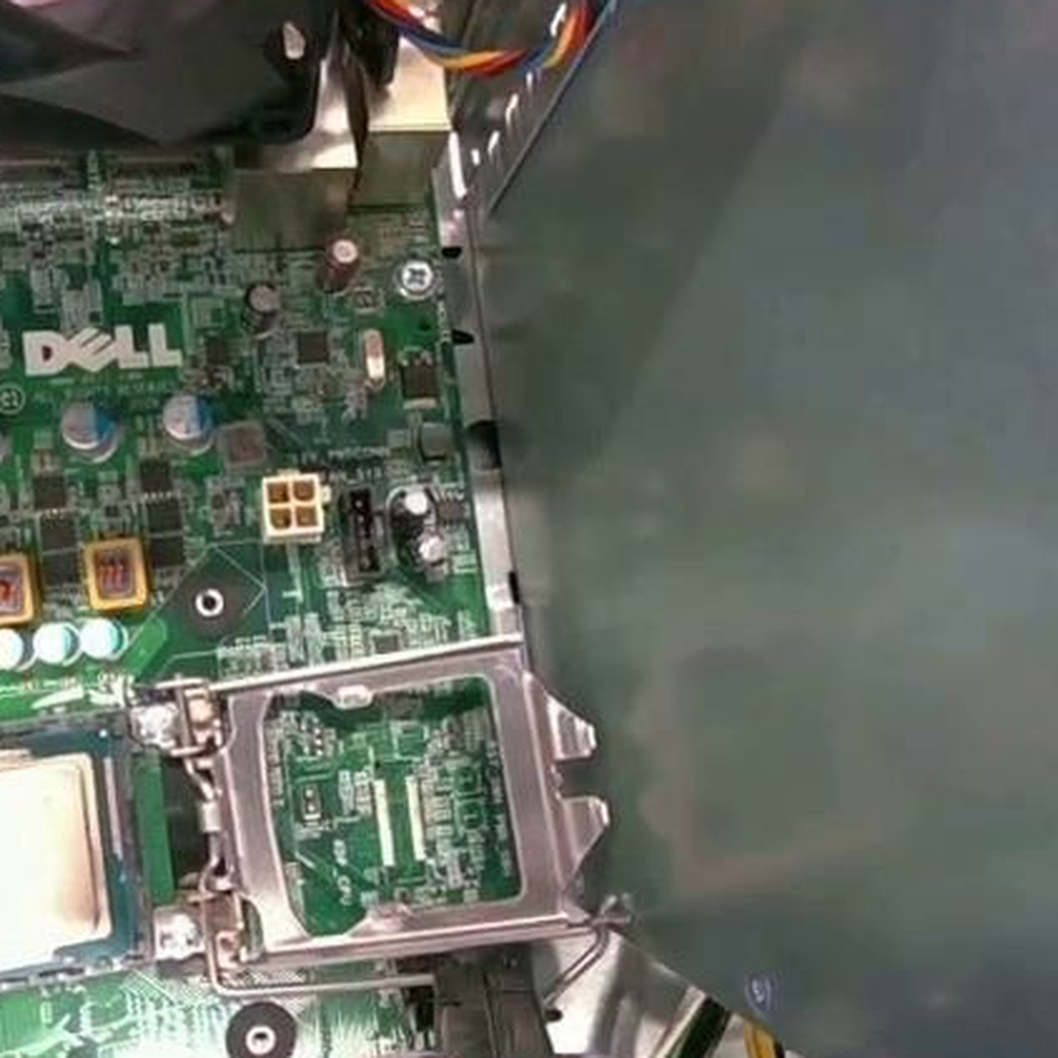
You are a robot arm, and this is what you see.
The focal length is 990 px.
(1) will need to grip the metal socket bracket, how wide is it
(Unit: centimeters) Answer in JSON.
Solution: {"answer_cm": 5.6}
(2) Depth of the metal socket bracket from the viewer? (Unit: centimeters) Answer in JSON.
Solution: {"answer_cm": 15.8}
